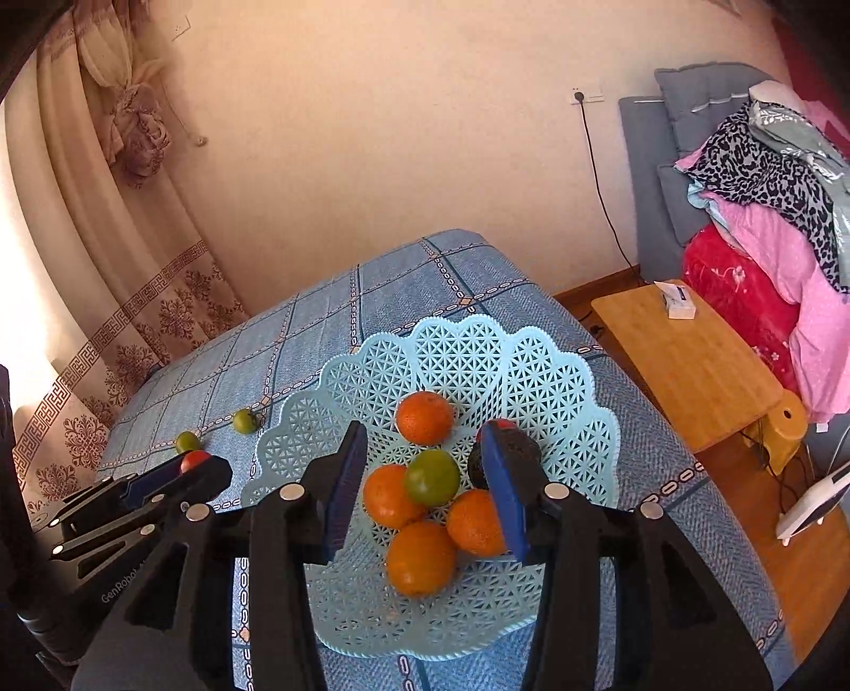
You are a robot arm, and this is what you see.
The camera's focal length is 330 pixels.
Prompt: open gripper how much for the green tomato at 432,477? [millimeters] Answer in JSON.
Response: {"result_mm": 29}

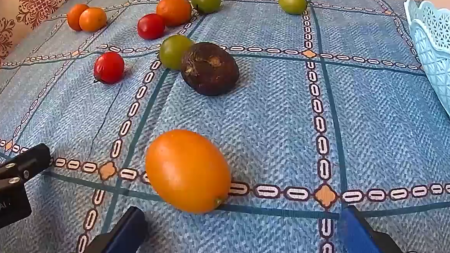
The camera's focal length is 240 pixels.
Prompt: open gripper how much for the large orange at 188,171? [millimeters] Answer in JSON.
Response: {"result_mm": 44}

